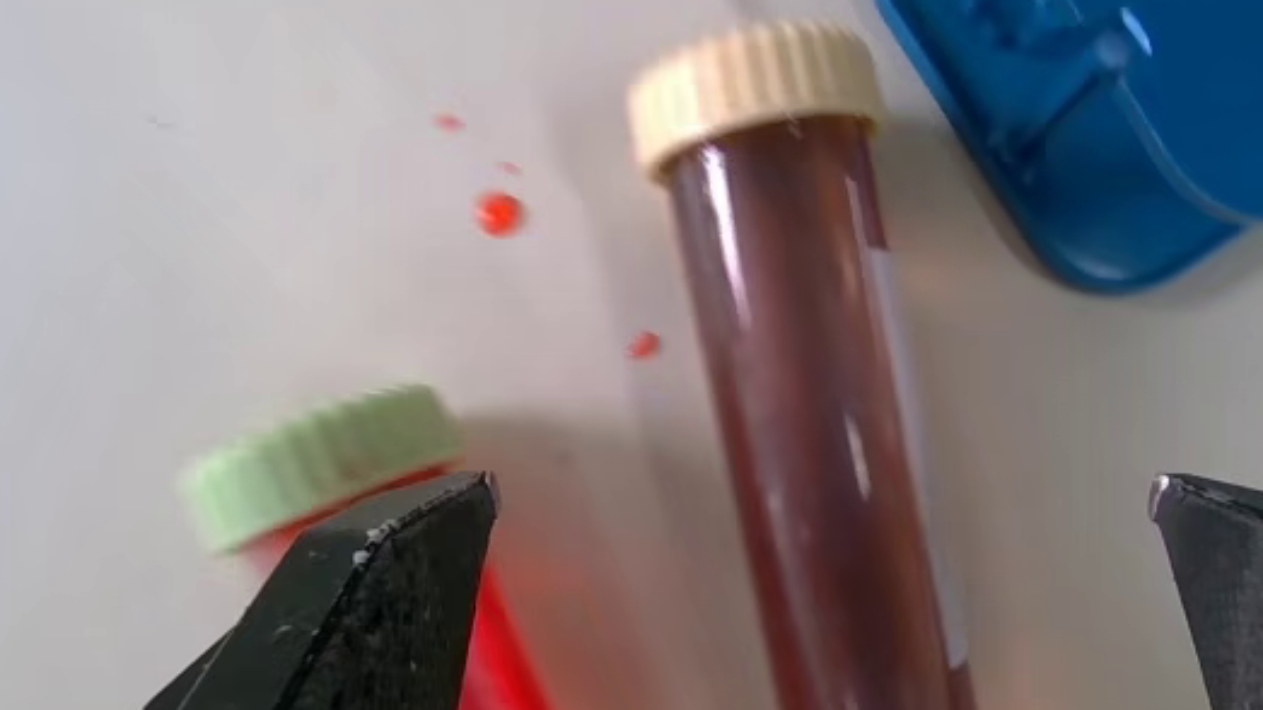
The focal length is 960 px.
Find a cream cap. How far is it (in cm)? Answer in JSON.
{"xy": [776, 71], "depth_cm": 12.6}
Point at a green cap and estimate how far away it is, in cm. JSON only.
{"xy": [266, 481], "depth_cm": 12.0}
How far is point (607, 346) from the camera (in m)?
0.154
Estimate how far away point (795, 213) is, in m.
0.129
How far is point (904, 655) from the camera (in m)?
0.131
